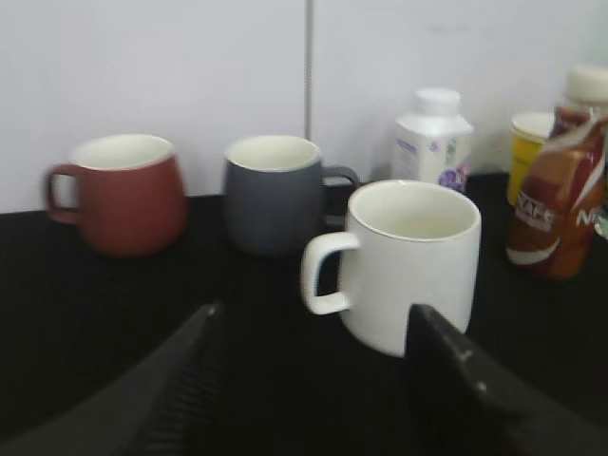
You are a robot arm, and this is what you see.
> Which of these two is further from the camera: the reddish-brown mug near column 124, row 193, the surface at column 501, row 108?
The surface at column 501, row 108 is more distant.
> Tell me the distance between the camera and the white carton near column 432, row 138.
Maybe 41.0 centimeters.
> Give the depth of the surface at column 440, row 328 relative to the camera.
It's about 10.0 centimeters away.
